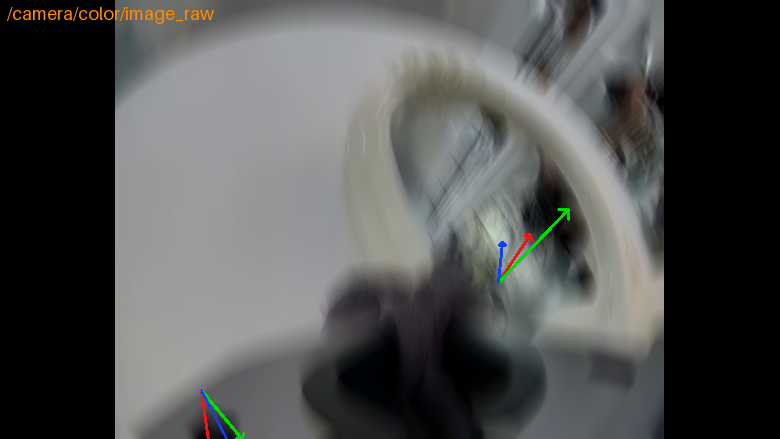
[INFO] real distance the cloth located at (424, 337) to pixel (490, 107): 19 inches
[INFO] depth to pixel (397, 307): 3 inches
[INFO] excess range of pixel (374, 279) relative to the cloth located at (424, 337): 1 inch
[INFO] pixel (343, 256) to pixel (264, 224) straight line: 3 inches
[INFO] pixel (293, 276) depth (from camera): 4 inches
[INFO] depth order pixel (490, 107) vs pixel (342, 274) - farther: Pixel (490, 107)
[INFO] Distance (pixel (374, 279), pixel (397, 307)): 1 inch
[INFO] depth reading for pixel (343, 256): 5 inches
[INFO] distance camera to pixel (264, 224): 5 inches
